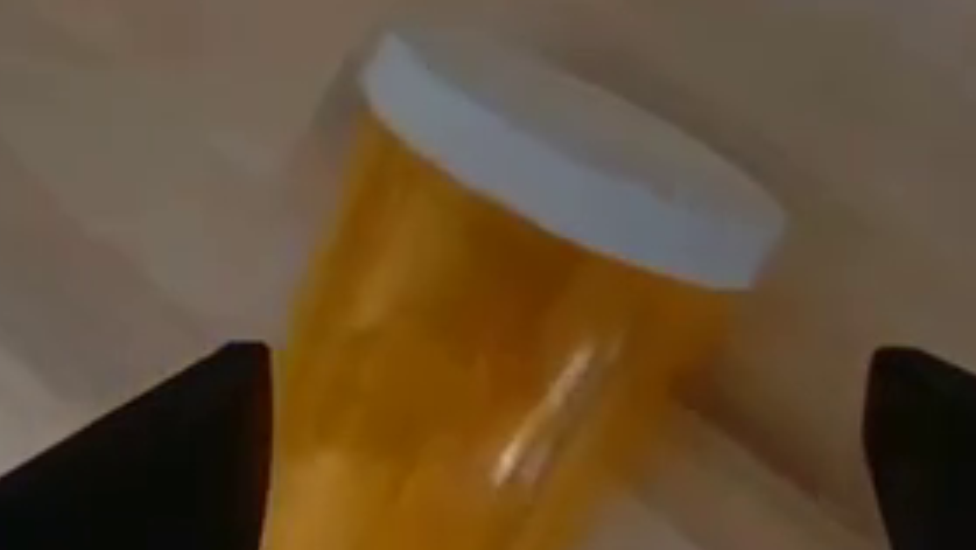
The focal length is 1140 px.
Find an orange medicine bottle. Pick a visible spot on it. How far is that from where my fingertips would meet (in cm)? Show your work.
Where the fingertips would meet: pixel (595, 405), depth ~ 11.0 cm
Orange medicine bottle: pixel (481, 425), depth ~ 12.3 cm
Forward = object depth - fingertip depth = 12.3 - 11.0 = 1.3 cm
Right of the fingertips ~ -1.1 cm
Down from the fingertips ~ 0.5 cm
Distance = sqrt(forward**2 + right**2 + down**2) = sqrt(1.3**2 + (-1.1)**2 + 0.5**2) = 1.8 cm
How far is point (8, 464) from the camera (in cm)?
17.6
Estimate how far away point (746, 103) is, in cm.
13.5
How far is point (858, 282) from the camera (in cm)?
13.3
